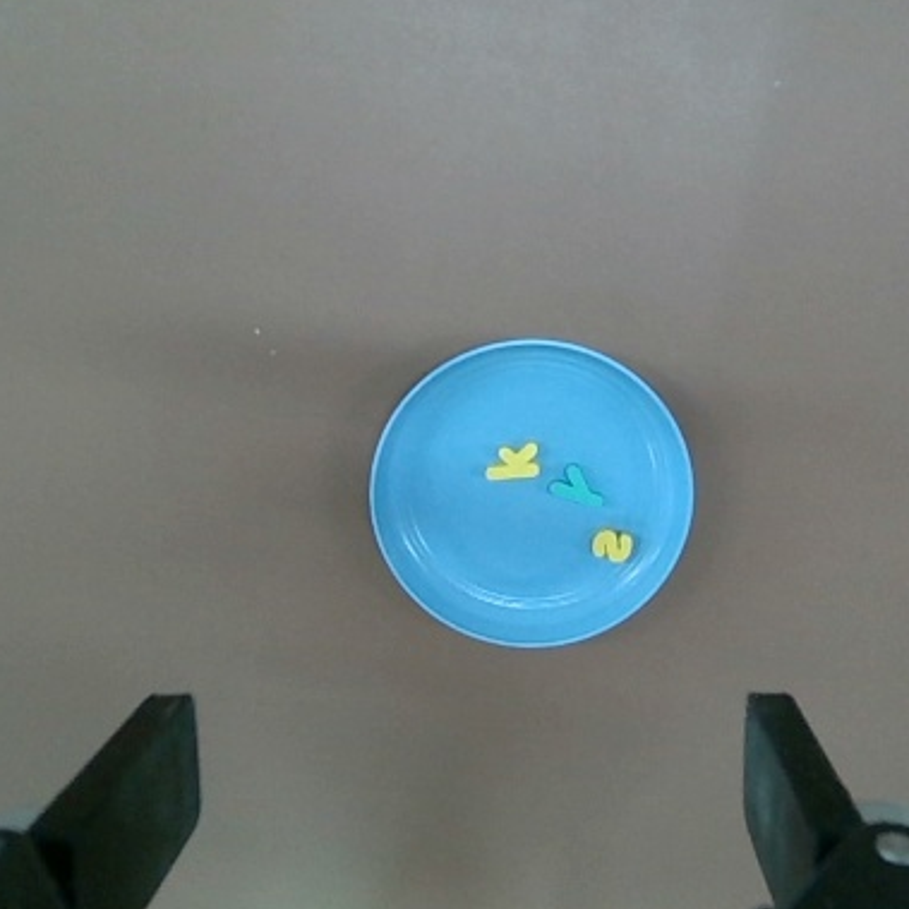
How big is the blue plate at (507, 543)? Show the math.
Physical size ≈ 19.8 cm
Opposite edges: (370, 494), (691, 494)
Size in pixels = 691 − 370 = 321 px
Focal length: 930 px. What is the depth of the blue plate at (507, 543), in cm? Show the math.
Distance from the camera = focal length × physical size ÷ size in pixels = 930 × 19.8 ÷ 321 = 57.4 cm
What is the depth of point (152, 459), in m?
0.585
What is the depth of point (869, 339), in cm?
57.8
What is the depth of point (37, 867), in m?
0.102
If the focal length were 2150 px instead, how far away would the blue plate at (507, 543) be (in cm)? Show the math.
Distance from the camera = focal length × physical size ÷ size in pixels = 2150 × 19.8 ÷ 321 = 132.6 cm
